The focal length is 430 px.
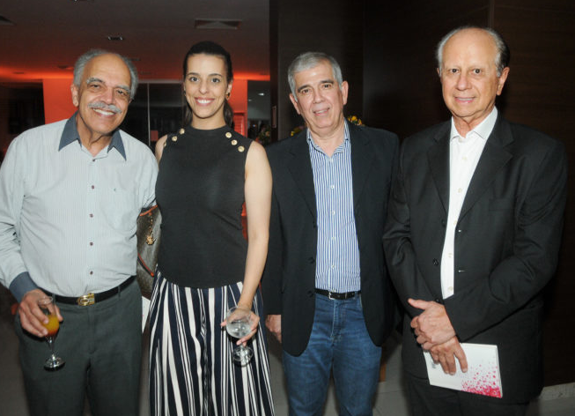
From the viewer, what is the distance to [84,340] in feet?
5.68

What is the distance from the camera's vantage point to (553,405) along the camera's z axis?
298 centimetres

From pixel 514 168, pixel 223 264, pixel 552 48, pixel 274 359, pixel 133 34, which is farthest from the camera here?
pixel 133 34

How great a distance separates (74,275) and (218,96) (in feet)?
3.00

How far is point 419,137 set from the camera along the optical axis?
1759 mm

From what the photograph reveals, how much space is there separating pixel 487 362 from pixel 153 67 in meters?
12.6

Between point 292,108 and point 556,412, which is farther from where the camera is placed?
point 292,108

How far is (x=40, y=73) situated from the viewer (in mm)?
13605

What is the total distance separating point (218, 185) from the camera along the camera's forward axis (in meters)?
1.73

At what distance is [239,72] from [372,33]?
31.9ft

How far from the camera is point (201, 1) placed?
6.38 metres

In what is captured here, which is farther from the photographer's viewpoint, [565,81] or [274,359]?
[274,359]

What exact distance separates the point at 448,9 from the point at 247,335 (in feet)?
8.53

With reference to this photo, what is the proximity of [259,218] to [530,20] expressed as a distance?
207cm

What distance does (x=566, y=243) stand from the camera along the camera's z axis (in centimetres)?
279

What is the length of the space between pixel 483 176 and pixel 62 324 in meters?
1.68

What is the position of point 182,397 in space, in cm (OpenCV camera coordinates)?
(-42, 76, 174)

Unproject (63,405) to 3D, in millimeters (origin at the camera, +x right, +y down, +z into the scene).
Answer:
(-898, 793, 1729)

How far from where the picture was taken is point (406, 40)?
3588 millimetres

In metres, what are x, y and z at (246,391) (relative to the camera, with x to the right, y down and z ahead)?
(-0.16, 0.74, 1.75)

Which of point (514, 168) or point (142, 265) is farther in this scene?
point (142, 265)

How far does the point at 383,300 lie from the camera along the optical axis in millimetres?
1925

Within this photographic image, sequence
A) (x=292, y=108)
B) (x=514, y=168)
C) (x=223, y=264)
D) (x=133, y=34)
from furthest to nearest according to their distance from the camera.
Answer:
(x=133, y=34) > (x=292, y=108) > (x=223, y=264) > (x=514, y=168)
